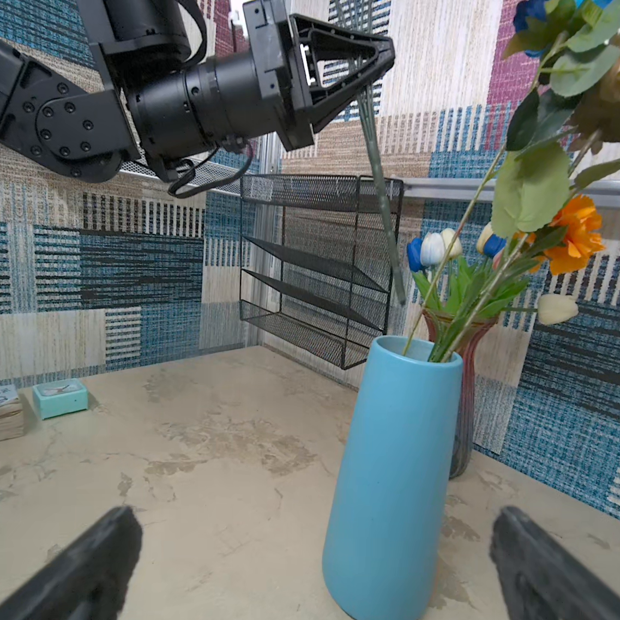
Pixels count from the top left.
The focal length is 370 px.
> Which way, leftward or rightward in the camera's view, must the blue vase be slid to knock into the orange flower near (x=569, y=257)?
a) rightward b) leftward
a)
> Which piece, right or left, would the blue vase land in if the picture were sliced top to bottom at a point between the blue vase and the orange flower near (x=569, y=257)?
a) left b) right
a)
